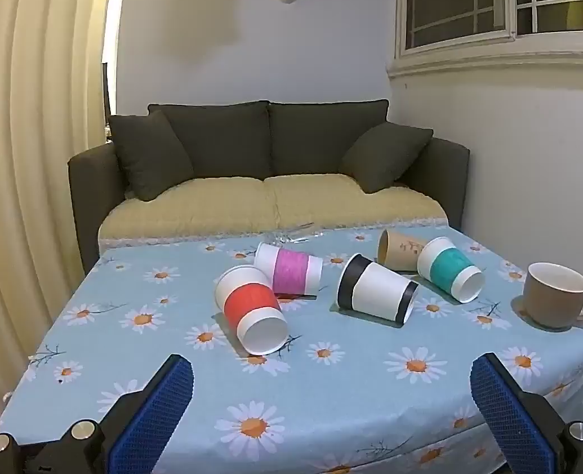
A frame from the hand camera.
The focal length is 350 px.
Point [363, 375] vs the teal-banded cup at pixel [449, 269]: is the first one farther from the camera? no
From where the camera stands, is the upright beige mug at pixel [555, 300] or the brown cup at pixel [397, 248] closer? the upright beige mug
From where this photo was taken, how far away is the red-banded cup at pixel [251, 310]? 35.6cm
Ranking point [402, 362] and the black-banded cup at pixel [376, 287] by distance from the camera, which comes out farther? the black-banded cup at pixel [376, 287]
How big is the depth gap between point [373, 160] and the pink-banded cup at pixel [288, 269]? 77.4cm
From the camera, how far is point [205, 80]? 149.4cm
